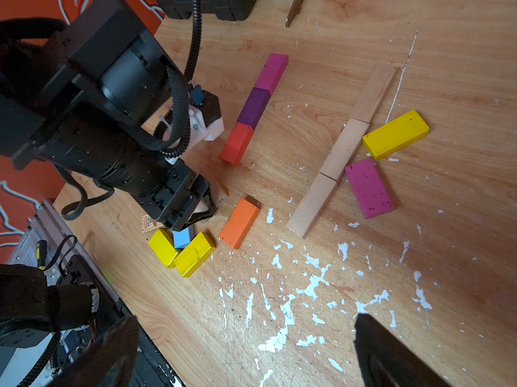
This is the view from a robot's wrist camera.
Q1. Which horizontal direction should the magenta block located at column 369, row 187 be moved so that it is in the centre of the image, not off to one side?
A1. left

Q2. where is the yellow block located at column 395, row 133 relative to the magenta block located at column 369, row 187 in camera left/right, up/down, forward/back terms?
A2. right: 33 mm, up: 59 mm, forward: 6 mm

